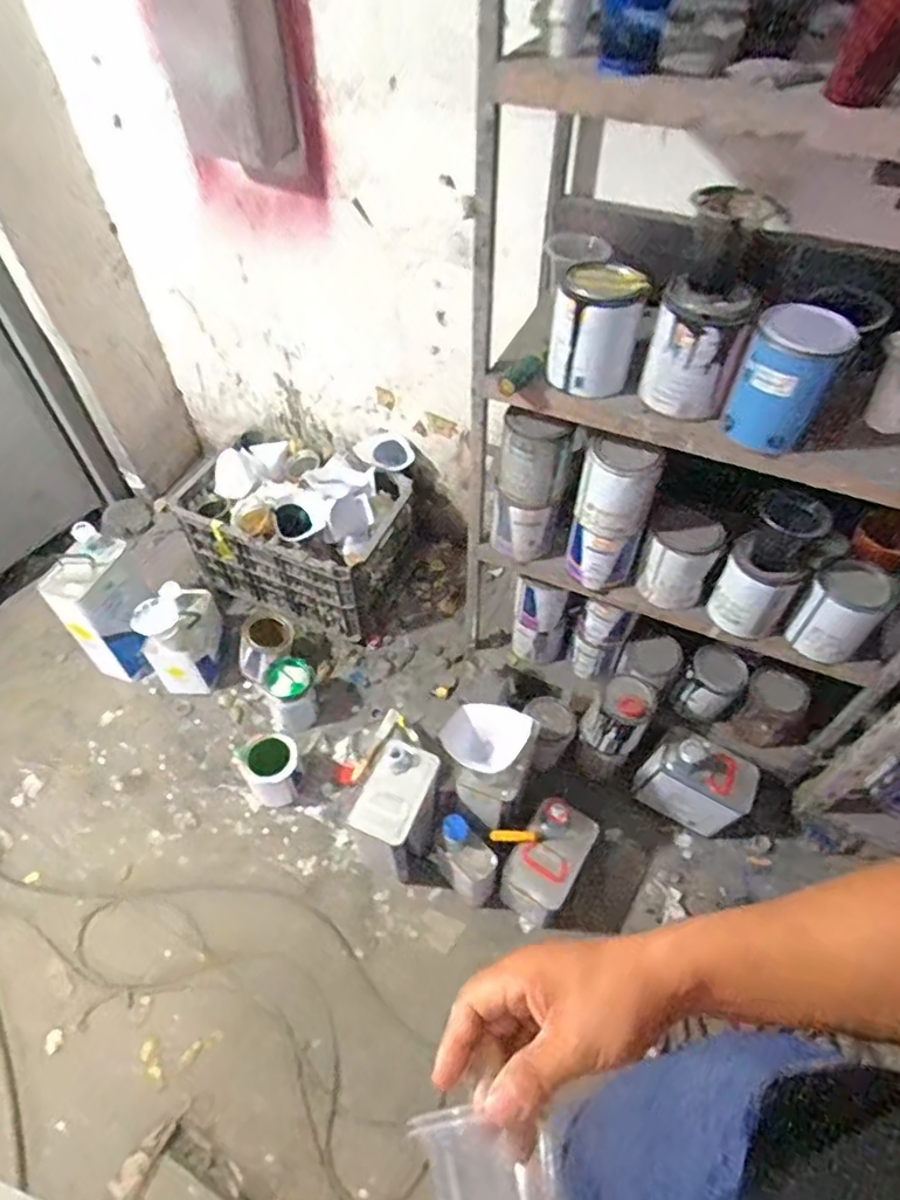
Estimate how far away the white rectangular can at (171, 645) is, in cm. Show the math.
Edge pixels: (176, 583), (176, 695)
Physical span ~ 24.6 cm
Span in pixels = 695 - 583 = 112 px
Focal length ~ 660 px
Depth = focal length * physical span / span in pixels = 660 * 24.6 / 112 = 145.0 cm
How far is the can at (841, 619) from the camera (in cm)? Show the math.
Edge pixels: (874, 566), (804, 658)
Physical span ~ 17.3 cm
Span in pixels = sqrt((874 - 804)**2 + (658 - 566)**2) = 116 px
Depth = focal length * physical span / span in pixels = 660 * 17.3 / 116 = 98.4 cm
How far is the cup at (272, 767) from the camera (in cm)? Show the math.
Edge pixels: (270, 734), (270, 809)
Physical span ~ 15.0 cm
Span in pixels = 809 - 734 = 75 px
Depth = focal length * physical span / span in pixels = 660 * 15.0 / 75 = 132.0 cm
